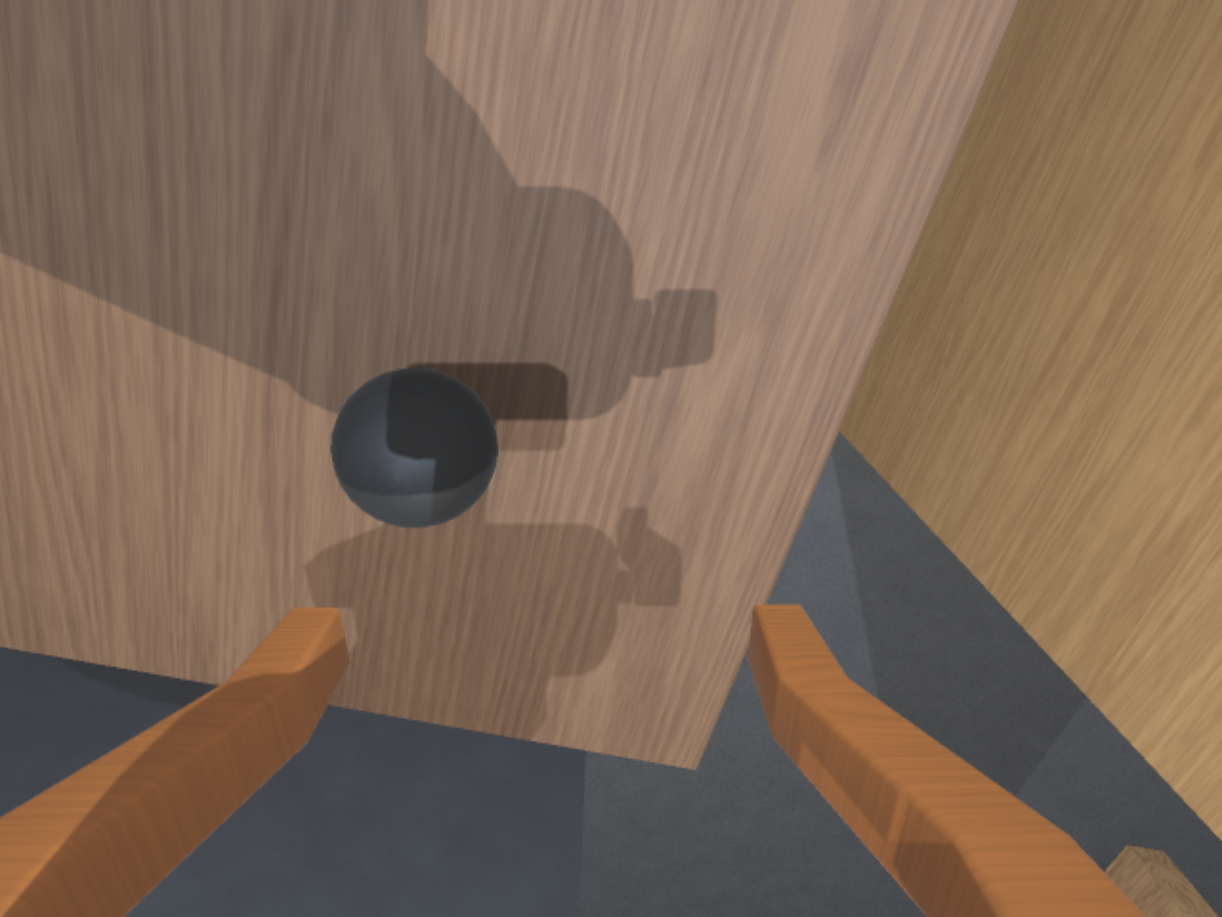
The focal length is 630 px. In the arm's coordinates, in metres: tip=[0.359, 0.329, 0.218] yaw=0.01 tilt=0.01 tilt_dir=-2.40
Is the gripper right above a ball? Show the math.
Ball: at (415, 447)
Spot straight below the gripper: (579, 398)
Gap right in the image ≈ -0.049 m
Gap up in the image ≈ 0.001 m
Image right, in the arm's axes = (cos(yaw), sin(yaw)) = (cos(0.01), sin(0.01)) = (1.000, 0.010)
Image up, in the arm's axes = (-sin(yaw), cos(yaw)) = (-0.010, 1.000)
Move = gap right · image right + gap up · image up = -0.049 · (1.000, 0.010) + 0.001 · (-0.010, 1.000) = (-0.049, 0.001) m
New position = tip + move = (0.359, 0.329) + (-0.049, 0.001) = (0.310, 0.330) m
Length of the move = √((-0.049)² + 0.001²) = 0.049 m
Lined up (within 0.02 m)? 0.049 ≥ 0.02, so no
